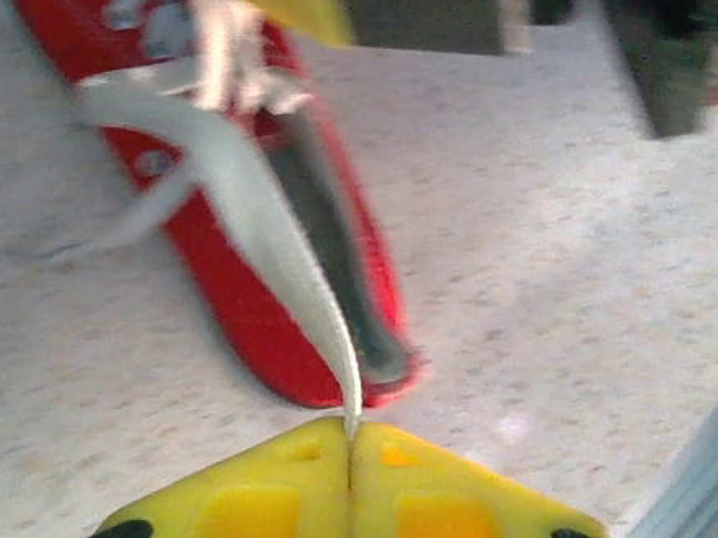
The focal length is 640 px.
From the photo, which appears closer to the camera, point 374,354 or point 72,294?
point 374,354

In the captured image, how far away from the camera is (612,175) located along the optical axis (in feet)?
1.022

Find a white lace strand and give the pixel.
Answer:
(284, 260)

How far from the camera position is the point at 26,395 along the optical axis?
209 mm

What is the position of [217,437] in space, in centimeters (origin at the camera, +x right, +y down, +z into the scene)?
(-5.0, 6.0, 22.9)

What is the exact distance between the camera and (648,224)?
0.315 meters

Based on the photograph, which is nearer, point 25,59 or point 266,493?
point 266,493

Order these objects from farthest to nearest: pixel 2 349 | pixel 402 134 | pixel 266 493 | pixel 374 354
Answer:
pixel 402 134 > pixel 2 349 > pixel 374 354 > pixel 266 493

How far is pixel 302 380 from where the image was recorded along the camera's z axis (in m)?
0.199

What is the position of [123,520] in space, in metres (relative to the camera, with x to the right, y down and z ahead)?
(-0.024, 0.026, 0.066)

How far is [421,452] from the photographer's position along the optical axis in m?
0.081

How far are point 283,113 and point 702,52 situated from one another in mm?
129

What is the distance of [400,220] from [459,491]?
0.655 ft

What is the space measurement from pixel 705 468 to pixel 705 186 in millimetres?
140

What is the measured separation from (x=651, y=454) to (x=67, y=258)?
261 mm

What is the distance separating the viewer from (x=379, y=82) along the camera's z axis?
27.3cm

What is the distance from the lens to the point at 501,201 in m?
0.286

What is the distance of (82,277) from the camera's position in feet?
0.721
